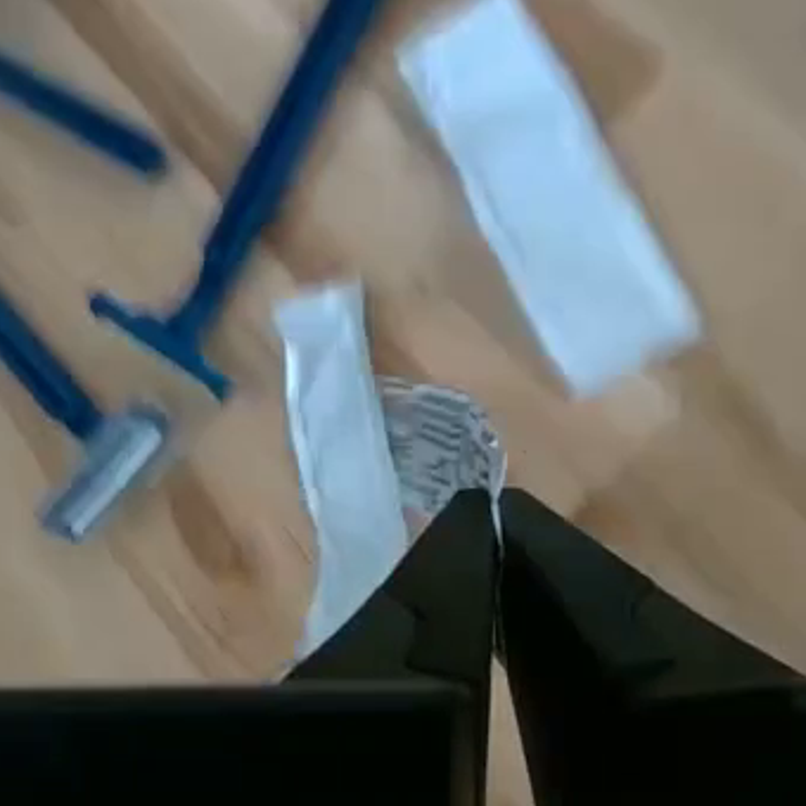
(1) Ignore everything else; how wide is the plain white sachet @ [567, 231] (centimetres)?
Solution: Around 2.9 centimetres.
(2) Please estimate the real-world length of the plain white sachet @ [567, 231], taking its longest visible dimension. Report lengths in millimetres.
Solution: Around 85 millimetres.
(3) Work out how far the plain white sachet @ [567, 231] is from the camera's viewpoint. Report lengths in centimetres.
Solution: Around 15.1 centimetres.
